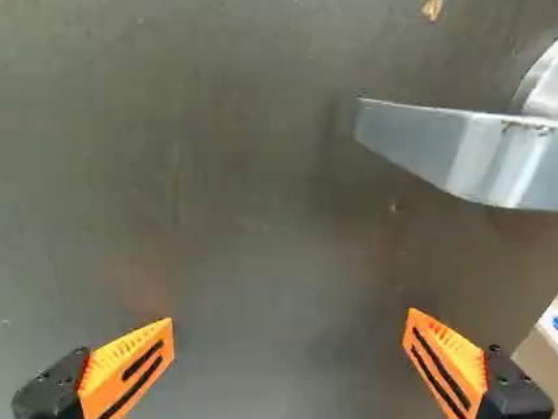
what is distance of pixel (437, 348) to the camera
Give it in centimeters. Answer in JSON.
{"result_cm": 13.8}
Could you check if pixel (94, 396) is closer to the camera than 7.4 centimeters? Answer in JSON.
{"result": false}
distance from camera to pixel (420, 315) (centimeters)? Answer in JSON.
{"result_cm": 16.2}
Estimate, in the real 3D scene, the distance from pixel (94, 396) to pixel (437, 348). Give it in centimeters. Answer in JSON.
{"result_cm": 14.8}
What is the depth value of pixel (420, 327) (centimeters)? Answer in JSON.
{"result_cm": 15.7}
